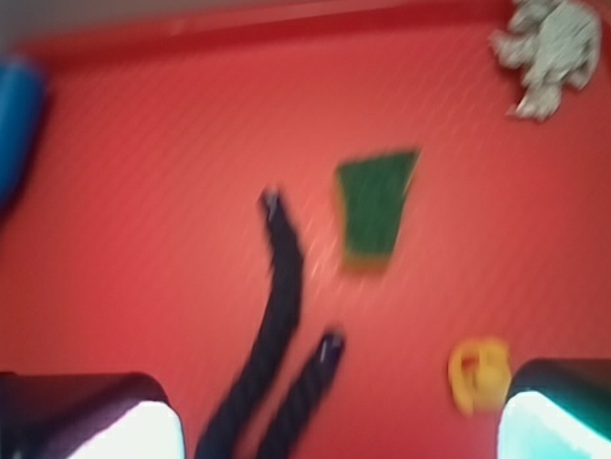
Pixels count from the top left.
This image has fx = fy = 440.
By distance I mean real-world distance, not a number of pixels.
### What is the Euclidean distance between the spot at pixel (440, 271) and the spot at pixel (609, 187)? Tell me briefly.
Roughly 4.4 inches.

### Depth estimate for the spot at pixel (344, 270), please. Tell me briefly.
The spot at pixel (344, 270) sits about 8.9 inches away.

### How far from the camera would you say the spot at pixel (227, 92) is? Tell me briefly.
The camera is 10.0 inches from the spot at pixel (227, 92).

### What's the distance to the spot at pixel (440, 271) from the camera position? Tell me briefly.
About 8.8 inches.

### Could you estimate how far the spot at pixel (248, 292) is from the camera? Tell me briefly.
The depth is 8.9 inches.

